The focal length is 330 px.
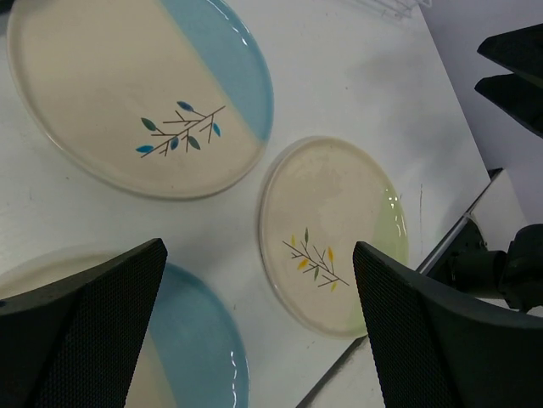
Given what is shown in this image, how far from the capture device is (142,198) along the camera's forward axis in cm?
25.0

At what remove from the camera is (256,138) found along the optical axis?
0.32 m

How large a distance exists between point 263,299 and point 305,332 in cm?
5.7

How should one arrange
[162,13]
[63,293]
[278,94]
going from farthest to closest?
1. [278,94]
2. [162,13]
3. [63,293]

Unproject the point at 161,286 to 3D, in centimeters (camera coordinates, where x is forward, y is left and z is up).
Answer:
(24.1, 7.9, -5.8)

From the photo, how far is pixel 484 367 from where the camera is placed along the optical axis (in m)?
0.06

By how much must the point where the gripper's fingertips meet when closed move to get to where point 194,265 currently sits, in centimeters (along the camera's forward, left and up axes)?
(11.5, 5.4, -2.9)

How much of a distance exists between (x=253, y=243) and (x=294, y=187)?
0.07 meters

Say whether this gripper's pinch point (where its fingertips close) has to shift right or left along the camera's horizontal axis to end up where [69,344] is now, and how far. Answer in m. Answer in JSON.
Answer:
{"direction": "left", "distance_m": 0.044}

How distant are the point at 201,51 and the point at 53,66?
0.12 metres

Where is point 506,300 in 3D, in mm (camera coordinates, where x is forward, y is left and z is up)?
(398, -287, -114)

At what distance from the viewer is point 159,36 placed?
279mm

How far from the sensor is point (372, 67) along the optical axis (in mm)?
441

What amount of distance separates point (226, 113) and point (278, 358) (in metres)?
0.22

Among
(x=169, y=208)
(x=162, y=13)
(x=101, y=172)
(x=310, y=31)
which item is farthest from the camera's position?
(x=310, y=31)

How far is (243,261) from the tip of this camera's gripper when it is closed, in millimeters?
144

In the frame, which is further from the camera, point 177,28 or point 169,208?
point 177,28

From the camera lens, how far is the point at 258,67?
13.00 inches

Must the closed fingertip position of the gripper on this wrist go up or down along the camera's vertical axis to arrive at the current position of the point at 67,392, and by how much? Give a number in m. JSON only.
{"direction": "down", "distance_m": 0.028}

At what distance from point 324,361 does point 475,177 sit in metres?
0.43

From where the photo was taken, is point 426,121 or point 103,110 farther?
point 426,121

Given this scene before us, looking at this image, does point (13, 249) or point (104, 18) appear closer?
point (13, 249)

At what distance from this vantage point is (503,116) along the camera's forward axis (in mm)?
586

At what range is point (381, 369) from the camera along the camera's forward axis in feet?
0.37

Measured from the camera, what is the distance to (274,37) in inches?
13.87

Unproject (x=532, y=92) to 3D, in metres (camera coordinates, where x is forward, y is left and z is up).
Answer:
(0.312, -0.249, 0.108)

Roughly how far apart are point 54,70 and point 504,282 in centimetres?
48.9
